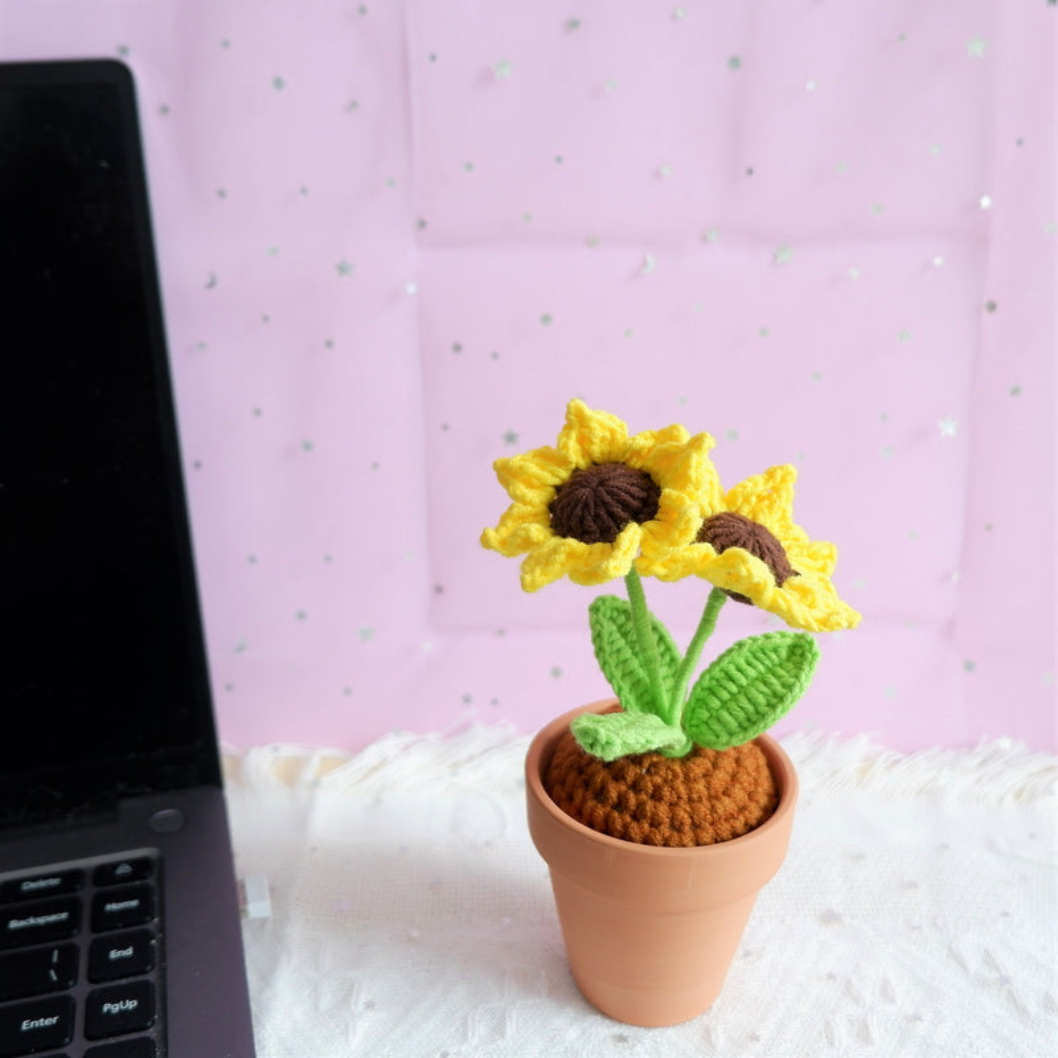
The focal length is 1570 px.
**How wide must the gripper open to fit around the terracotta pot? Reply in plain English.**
Roughly 7.3 cm.

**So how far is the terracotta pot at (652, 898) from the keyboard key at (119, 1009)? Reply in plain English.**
I'd say 12.7 cm.

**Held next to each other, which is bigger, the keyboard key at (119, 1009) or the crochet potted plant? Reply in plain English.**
The crochet potted plant is the bigger object.

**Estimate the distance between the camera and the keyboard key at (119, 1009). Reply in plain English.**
Close to 36.4 cm.

